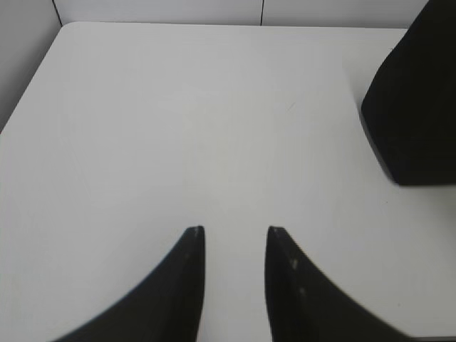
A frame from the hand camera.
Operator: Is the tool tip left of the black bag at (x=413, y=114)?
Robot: Yes.
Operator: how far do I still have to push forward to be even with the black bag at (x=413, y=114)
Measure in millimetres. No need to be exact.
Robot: 263
